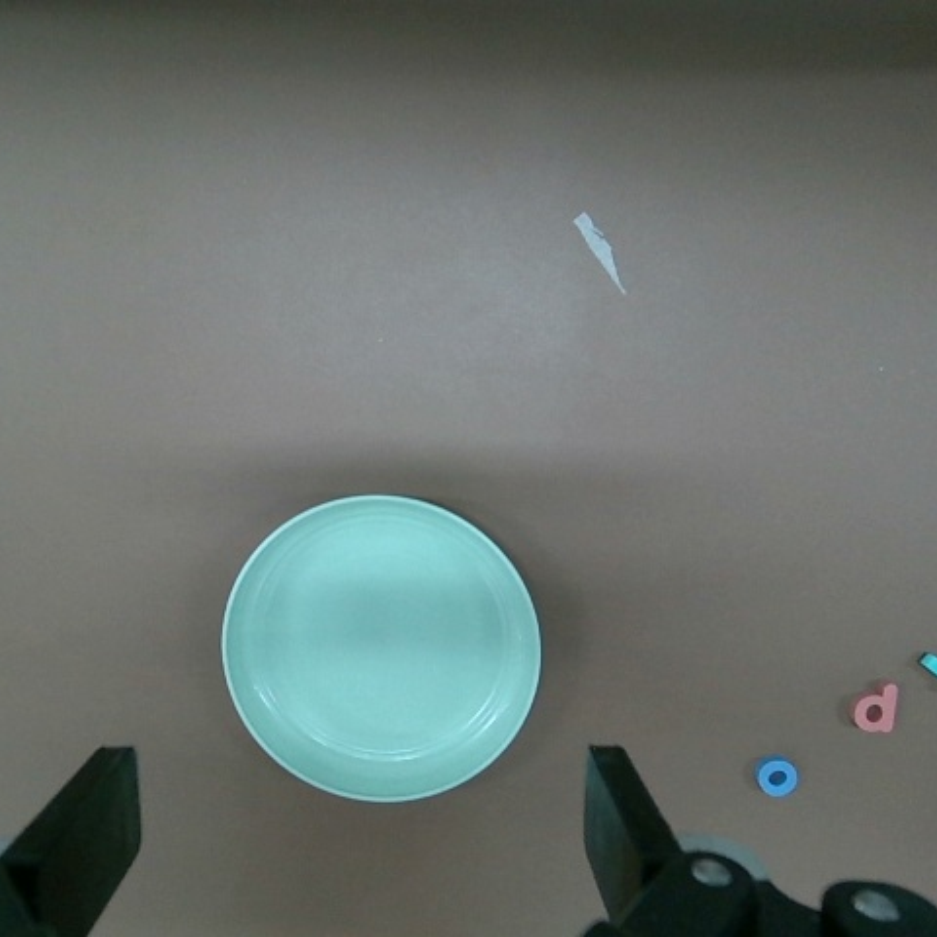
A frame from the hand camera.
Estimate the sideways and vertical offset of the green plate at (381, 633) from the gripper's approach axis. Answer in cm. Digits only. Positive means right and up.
[-1.0, -6.7]
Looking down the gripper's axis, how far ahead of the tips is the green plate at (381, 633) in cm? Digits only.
32.0
